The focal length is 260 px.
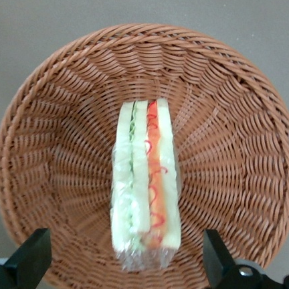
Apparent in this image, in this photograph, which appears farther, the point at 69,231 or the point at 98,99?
the point at 69,231

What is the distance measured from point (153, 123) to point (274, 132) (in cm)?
11.4

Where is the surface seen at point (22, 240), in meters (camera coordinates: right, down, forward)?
(-0.124, 0.098, 0.262)

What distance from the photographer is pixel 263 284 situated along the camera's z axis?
0.098 m

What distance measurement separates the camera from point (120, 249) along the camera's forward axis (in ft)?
0.562

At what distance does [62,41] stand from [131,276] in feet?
0.899

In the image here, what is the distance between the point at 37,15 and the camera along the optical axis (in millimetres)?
284

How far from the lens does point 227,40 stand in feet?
0.900

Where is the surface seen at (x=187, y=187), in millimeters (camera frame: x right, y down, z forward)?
(48, 48, 288)

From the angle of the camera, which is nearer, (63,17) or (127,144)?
(127,144)

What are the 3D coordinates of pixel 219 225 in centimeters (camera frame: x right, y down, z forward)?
(8.5, 9.2, 29.1)

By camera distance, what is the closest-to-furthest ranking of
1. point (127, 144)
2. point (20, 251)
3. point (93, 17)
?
point (20, 251)
point (127, 144)
point (93, 17)

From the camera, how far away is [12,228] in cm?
26.2

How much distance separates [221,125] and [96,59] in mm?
145

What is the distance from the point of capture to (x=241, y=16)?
27.0 cm

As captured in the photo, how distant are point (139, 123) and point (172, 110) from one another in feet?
0.179

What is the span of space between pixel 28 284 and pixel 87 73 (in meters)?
0.192

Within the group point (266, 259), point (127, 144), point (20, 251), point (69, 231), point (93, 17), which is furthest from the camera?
point (69, 231)

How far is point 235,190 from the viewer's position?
0.285 metres

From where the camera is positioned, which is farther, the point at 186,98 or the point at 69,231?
the point at 69,231

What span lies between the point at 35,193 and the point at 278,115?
25.7 cm

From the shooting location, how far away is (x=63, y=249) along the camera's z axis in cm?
28.6

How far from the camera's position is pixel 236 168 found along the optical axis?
0.281m
